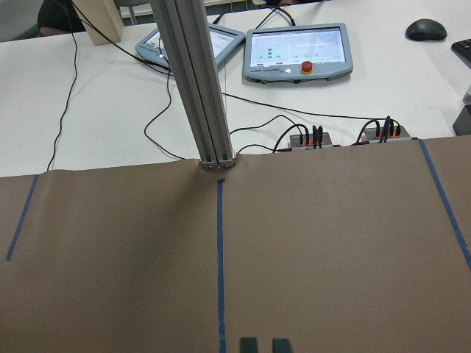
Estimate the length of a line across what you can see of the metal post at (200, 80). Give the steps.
Physical size ≈ 6.1 cm
Edges: (178, 87), (216, 75)
Apparent size = √((216 - 178)² + (87 - 75)²) = 40 px
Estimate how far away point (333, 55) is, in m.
0.938
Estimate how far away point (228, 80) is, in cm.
95.8
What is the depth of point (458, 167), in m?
0.619
